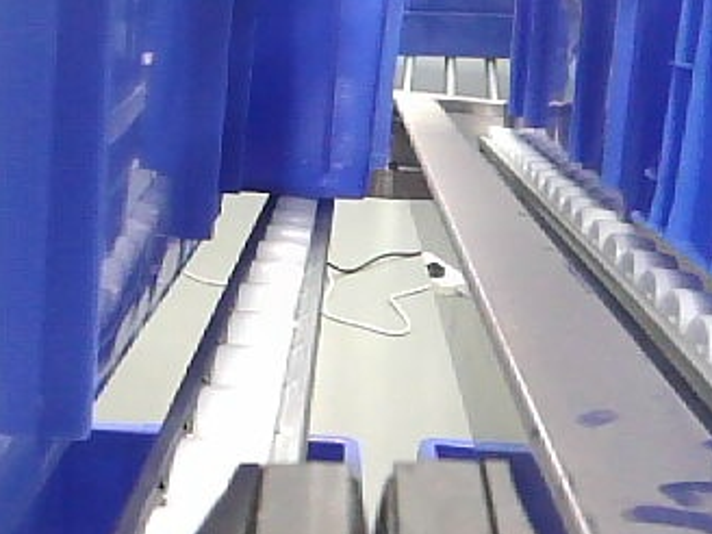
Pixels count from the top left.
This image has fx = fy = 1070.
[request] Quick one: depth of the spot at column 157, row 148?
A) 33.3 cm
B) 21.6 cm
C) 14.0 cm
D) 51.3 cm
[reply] A
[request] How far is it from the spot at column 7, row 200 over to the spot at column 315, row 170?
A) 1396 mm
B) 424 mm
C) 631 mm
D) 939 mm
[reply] B
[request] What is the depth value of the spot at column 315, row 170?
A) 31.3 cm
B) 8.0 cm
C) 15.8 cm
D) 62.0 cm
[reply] D
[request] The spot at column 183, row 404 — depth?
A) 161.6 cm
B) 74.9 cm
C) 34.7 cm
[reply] C
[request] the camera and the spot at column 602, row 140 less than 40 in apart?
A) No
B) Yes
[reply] B
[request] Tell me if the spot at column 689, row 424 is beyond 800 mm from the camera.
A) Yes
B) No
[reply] B
